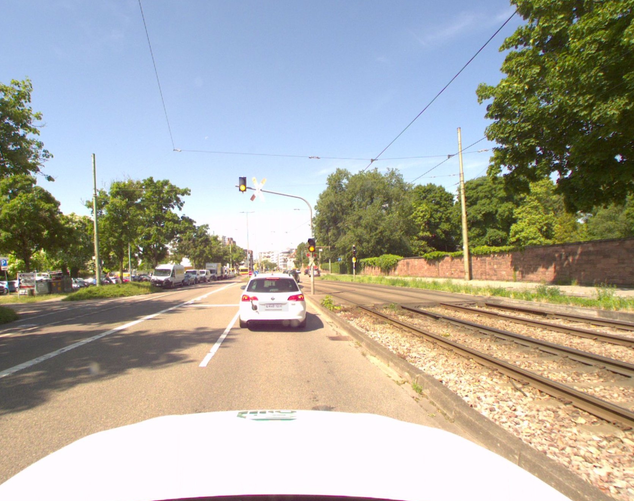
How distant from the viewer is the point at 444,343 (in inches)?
290

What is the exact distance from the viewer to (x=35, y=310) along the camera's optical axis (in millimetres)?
16609

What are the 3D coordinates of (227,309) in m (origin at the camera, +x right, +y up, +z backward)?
(-3.57, -2.30, -14.01)

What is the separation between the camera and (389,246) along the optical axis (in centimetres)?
6090

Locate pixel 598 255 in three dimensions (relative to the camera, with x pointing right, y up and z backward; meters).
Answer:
(12.17, -0.28, -18.33)

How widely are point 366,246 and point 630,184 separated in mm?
41775

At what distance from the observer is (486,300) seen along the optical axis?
1511 cm

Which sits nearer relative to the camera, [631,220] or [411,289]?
[411,289]

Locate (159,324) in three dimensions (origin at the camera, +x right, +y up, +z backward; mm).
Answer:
(-4551, -2098, -9872)

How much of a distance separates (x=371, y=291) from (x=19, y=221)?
25335mm

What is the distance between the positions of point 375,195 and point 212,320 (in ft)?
173

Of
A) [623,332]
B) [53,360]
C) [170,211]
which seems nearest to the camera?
[53,360]

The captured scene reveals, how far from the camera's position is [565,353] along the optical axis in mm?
6597

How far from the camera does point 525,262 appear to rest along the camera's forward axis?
2305 cm

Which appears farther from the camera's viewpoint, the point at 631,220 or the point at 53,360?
the point at 631,220

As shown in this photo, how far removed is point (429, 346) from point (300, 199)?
46.6 feet

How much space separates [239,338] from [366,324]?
4008 millimetres

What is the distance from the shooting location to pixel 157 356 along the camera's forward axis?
6223mm

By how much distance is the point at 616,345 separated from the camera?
24.8 feet

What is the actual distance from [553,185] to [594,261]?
382cm

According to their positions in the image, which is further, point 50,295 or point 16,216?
point 50,295

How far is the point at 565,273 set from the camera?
20127 mm

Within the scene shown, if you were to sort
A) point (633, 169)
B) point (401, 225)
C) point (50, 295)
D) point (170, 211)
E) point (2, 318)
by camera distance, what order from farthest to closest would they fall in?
point (401, 225)
point (170, 211)
point (50, 295)
point (633, 169)
point (2, 318)
